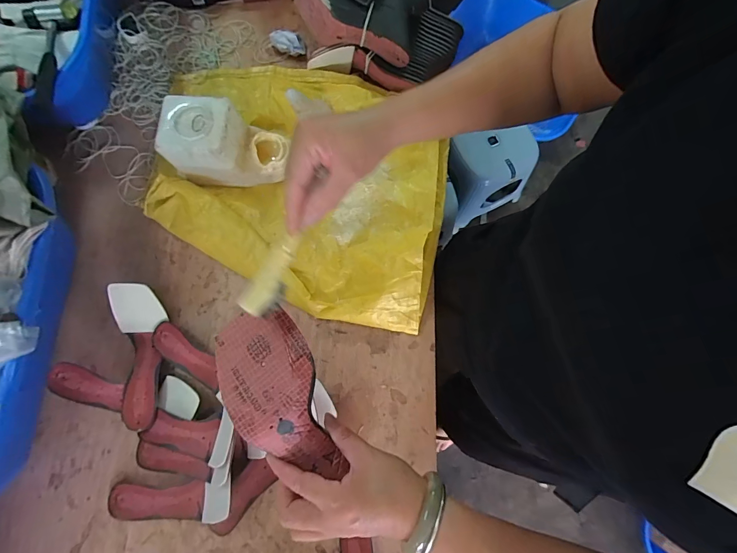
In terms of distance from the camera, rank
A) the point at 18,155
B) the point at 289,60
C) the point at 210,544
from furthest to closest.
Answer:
the point at 289,60
the point at 210,544
the point at 18,155

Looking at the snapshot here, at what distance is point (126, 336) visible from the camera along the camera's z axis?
0.638 metres

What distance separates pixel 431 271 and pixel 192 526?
0.574 meters

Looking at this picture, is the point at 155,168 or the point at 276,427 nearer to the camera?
the point at 276,427

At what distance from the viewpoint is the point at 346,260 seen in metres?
0.653

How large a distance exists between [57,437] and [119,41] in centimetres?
78.0

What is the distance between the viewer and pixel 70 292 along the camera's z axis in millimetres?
669

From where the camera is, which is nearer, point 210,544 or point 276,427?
point 276,427

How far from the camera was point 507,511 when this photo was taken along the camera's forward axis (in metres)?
1.260

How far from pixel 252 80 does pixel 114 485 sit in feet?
2.498

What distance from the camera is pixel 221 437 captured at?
54.2cm

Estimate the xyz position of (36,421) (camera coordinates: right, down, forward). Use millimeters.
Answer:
(-569, 248, 614)

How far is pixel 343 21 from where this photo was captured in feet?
1.938

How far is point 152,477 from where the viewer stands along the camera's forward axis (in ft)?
1.945

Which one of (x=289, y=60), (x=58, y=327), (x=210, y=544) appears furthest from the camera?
(x=289, y=60)

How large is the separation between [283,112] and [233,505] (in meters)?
0.688

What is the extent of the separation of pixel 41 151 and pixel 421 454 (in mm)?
922

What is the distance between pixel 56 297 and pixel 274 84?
55.3cm

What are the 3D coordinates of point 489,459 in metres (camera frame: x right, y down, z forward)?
(0.236, 0.356, 0.699)

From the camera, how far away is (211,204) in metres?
0.644

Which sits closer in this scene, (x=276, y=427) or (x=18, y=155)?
(x=276, y=427)

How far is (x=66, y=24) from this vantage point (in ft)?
2.038

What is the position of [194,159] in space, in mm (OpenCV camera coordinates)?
(-298, -200, 615)
